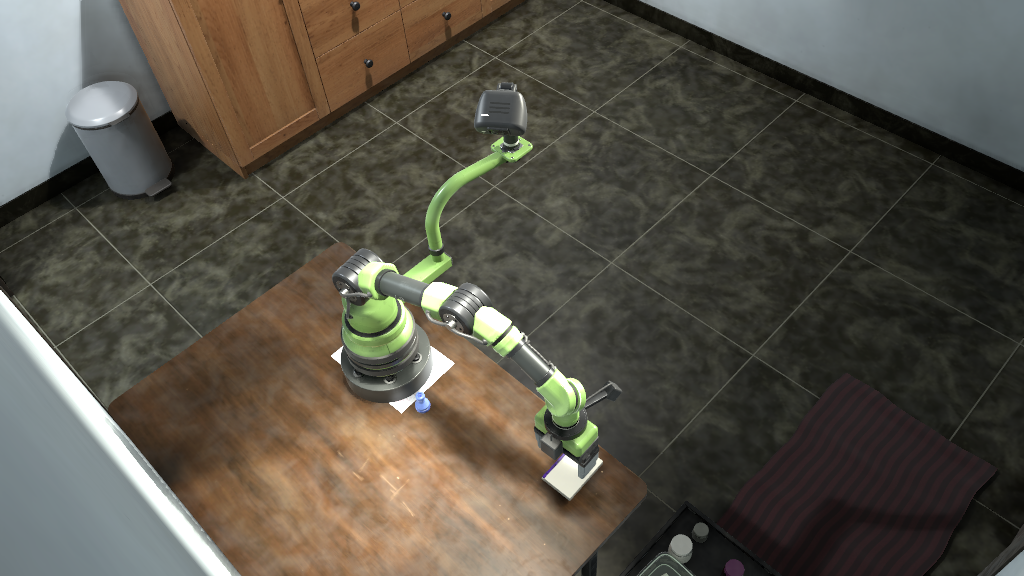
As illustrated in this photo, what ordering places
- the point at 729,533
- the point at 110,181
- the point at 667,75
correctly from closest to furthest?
the point at 729,533 < the point at 110,181 < the point at 667,75

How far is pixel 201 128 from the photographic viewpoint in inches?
124.29

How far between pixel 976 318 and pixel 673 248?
94.8 centimetres

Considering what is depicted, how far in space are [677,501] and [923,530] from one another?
62.6 cm

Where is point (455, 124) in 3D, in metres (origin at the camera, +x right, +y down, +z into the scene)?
(-0.225, -0.650, 3.274)

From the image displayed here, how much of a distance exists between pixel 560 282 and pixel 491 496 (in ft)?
4.39

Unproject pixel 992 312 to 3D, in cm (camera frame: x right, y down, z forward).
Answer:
(148.7, 7.6, 255.0)

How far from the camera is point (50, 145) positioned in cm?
304.3

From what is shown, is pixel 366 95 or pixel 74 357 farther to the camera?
pixel 366 95

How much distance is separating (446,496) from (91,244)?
2.13m

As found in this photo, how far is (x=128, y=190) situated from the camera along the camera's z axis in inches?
121.17

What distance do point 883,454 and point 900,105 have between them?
139.9 centimetres

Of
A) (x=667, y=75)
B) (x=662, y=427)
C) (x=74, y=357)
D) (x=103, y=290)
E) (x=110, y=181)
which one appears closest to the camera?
(x=662, y=427)

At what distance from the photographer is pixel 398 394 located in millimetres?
1585

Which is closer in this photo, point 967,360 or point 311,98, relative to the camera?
point 967,360

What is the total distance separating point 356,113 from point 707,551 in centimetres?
223.2

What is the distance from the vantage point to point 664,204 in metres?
2.93

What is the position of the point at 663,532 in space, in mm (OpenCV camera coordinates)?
(360, 581, 1958)

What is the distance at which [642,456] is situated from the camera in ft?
7.60

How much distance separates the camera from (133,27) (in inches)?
118.22

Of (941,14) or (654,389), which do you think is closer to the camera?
(654,389)

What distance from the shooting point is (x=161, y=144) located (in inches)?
122.30

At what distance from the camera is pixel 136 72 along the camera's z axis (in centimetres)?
313.6
